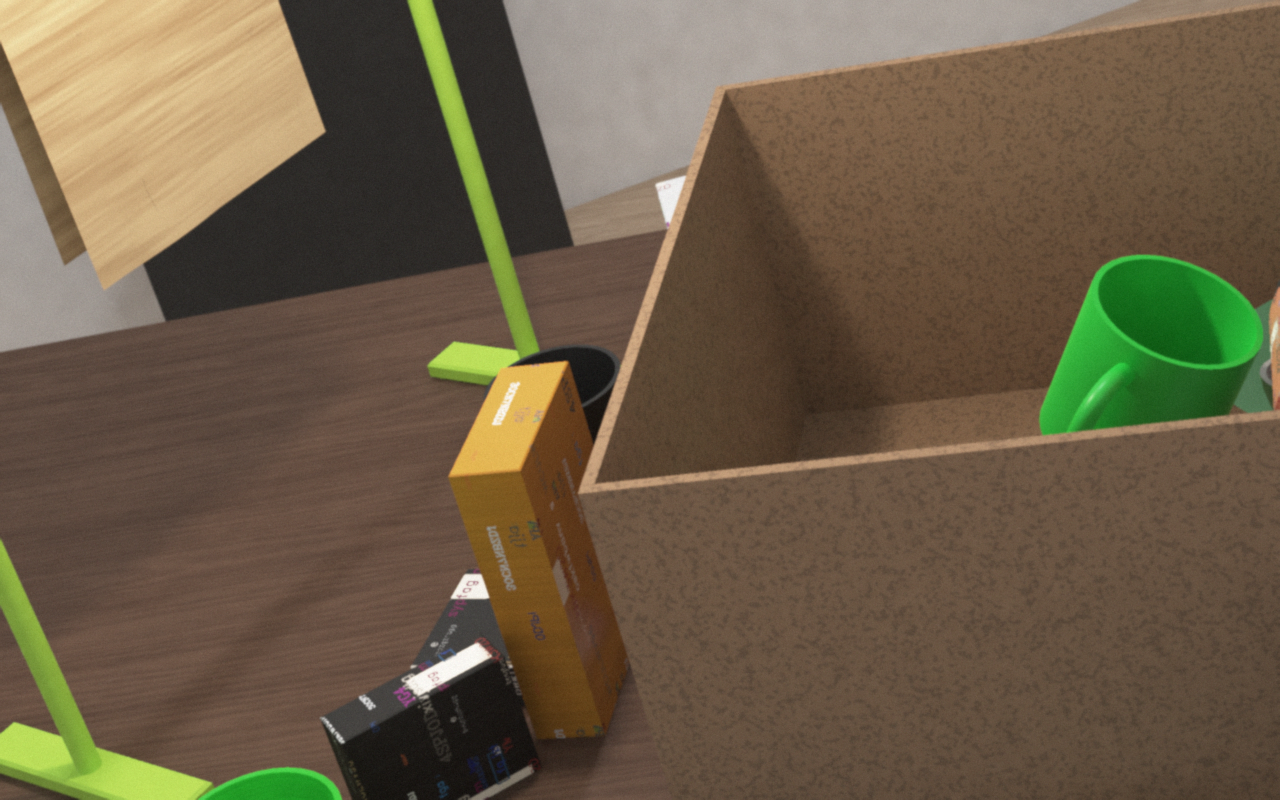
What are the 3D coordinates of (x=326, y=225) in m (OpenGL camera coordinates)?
(-0.377, 0.210, -2.927)

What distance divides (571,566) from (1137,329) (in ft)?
0.99

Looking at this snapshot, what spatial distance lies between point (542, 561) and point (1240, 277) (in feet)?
1.46

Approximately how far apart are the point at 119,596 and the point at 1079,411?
662 millimetres

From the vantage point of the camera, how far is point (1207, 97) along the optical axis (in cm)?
130.5

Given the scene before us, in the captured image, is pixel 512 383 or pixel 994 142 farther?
pixel 994 142

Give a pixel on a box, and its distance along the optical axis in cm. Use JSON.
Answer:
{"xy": [436, 731], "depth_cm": 119.5}

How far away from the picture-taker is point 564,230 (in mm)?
3472

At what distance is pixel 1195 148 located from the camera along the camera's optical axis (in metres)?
1.32

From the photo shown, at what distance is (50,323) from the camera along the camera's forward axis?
3.74 metres

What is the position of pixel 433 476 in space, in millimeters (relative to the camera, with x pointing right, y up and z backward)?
(-128, -47, -1510)

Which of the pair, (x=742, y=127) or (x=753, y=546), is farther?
(x=742, y=127)

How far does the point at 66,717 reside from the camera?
1.29 meters

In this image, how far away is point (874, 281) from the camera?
4.599 ft

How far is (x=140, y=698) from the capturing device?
137.9 centimetres

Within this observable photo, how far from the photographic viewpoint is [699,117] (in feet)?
12.87

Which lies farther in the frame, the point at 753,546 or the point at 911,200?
the point at 911,200

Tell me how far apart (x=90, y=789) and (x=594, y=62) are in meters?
2.65
